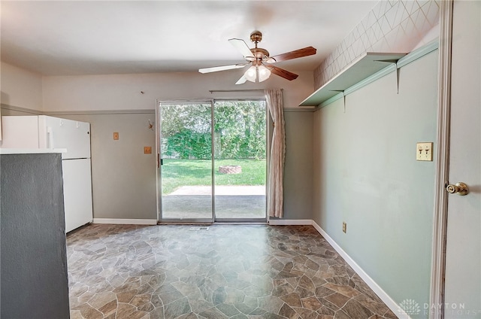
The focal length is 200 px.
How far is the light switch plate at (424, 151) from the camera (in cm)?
131.7
